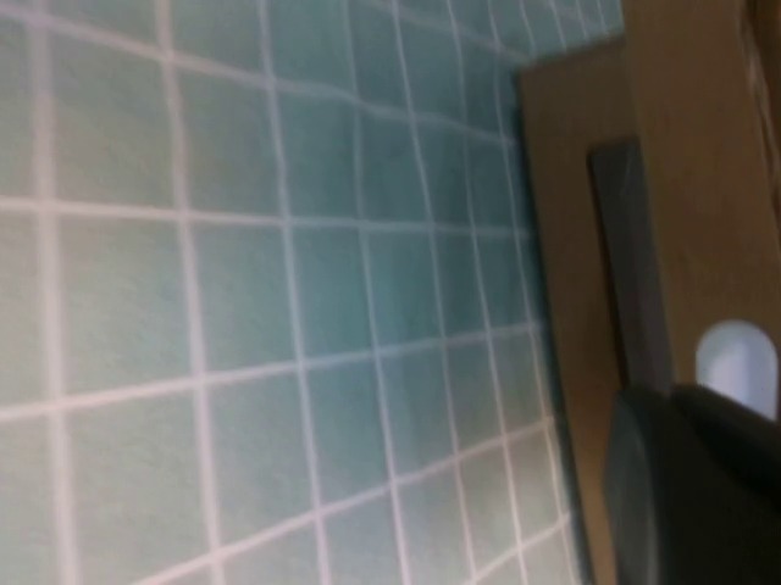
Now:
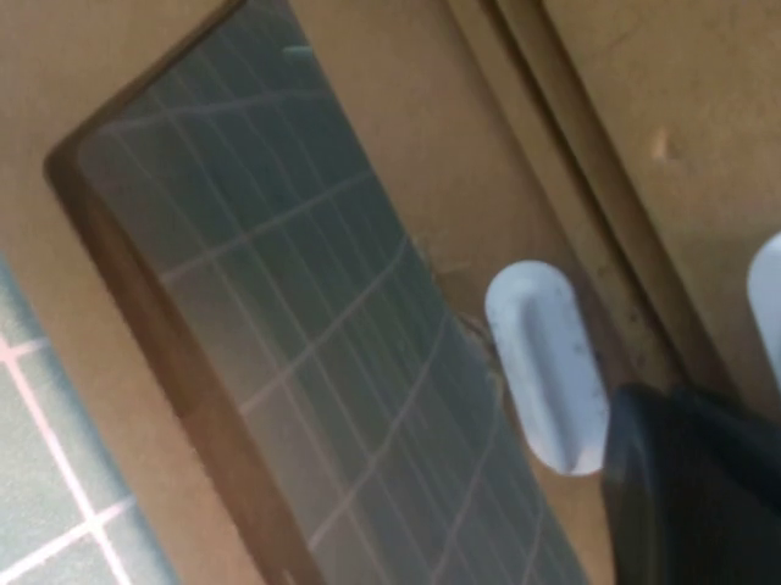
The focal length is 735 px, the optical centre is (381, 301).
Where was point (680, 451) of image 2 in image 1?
on the gripper
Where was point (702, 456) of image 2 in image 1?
on the gripper
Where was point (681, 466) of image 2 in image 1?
on the gripper
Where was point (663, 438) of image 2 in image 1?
on the gripper
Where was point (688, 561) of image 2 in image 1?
on the gripper
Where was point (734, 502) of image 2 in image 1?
on the gripper
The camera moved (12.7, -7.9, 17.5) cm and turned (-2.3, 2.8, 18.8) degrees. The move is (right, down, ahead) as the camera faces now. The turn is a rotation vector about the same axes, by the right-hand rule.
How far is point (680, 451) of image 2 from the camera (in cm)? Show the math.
Match in image 1: it moves with the camera, so can't triangulate
Depth ≈ 8.1 cm
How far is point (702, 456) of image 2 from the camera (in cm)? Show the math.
Match in image 1: it moves with the camera, so can't triangulate
Depth ≈ 8.0 cm
